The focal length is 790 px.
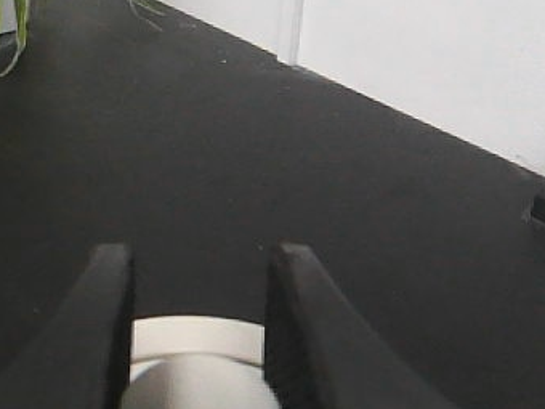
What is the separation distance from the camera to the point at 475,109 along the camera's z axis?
0.898m

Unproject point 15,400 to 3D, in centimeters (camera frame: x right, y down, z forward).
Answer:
(-2.6, 2.0, 8.1)

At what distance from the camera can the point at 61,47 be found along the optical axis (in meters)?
1.056

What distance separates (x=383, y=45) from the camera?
970 mm

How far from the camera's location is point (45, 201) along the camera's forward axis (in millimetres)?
713

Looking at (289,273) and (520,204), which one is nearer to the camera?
(289,273)

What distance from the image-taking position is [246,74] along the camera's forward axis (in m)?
1.036

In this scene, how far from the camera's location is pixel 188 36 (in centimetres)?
115.5

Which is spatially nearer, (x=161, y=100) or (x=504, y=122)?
(x=504, y=122)

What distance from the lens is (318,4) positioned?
3.386 feet

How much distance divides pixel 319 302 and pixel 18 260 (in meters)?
0.571

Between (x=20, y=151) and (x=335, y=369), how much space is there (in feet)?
2.459

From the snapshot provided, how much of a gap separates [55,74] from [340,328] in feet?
3.068

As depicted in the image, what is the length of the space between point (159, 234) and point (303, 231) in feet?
0.422

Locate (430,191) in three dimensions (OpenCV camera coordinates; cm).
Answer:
(15.6, -1.4, 79.9)

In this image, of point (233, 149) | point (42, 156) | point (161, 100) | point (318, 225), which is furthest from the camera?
point (161, 100)

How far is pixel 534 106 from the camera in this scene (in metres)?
0.842

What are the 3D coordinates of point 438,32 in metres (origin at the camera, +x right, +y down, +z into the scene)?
(0.190, -0.197, 0.903)

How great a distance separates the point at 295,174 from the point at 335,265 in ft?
0.514

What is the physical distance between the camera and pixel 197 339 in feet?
0.824

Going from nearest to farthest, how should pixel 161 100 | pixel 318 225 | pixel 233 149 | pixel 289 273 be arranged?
pixel 289 273 < pixel 318 225 < pixel 233 149 < pixel 161 100

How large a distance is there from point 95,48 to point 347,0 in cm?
35.1

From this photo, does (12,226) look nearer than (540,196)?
Yes
